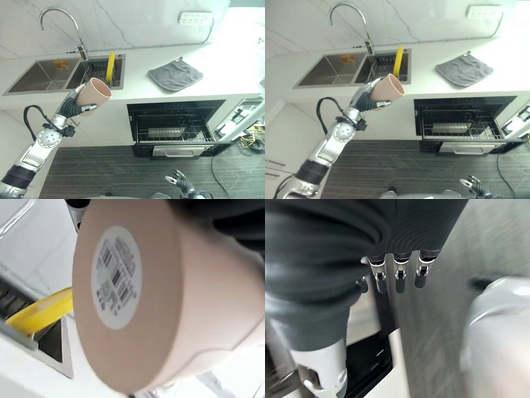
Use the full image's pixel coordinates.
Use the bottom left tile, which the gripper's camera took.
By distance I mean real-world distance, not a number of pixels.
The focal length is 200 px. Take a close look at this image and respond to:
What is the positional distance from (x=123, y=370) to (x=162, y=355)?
21 millimetres

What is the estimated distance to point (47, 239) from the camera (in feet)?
2.49

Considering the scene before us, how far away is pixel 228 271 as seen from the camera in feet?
0.23

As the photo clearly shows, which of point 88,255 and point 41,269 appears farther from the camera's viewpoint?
point 41,269

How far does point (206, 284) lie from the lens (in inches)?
2.56

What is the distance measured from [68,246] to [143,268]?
30.39 inches

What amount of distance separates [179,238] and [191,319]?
0.084 feet

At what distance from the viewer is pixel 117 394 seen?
374 mm

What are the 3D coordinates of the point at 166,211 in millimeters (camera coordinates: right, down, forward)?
(11, -28, 63)

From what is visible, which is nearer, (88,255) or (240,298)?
(240,298)

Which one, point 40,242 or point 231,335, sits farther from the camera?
point 40,242

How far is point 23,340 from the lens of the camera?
0.29 meters

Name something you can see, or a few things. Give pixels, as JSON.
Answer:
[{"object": "cup", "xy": [135, 281]}]

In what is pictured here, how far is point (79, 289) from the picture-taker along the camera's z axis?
0.353 feet

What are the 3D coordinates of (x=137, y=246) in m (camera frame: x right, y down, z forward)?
(0.002, -0.019, 0.074)

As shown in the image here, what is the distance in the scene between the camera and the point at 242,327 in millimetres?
77

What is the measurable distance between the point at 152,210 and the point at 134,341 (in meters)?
0.05

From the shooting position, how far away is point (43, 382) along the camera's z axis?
258 mm
